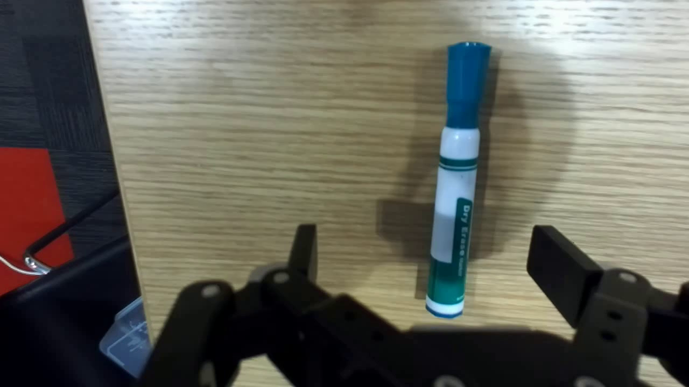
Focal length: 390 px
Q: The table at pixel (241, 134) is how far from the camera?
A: 7.9 in.
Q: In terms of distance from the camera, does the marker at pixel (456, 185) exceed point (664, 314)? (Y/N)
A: Y.
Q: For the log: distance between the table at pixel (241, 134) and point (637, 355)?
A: 6.9 in.
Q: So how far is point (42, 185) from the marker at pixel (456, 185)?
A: 49.9 in.
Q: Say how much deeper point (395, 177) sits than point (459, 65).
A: 1.4 in.
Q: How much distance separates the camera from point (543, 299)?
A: 8.6 in.
